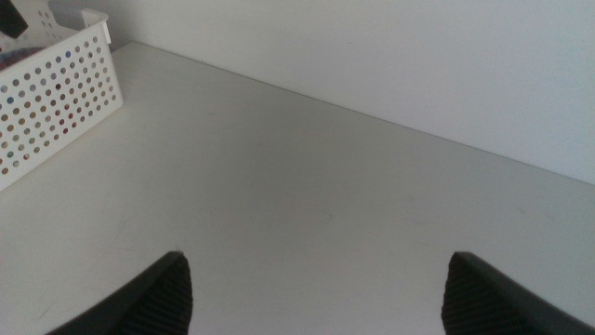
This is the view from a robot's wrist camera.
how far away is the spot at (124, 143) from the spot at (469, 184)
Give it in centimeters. 49.0
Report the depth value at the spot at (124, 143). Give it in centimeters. 62.5
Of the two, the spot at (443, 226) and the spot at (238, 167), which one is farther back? spot at (238, 167)
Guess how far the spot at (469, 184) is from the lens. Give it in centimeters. 55.4
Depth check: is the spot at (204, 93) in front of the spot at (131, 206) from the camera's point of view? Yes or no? No.
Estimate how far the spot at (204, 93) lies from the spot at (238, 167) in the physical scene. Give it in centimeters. 20.8
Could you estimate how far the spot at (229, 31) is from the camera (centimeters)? 68.5
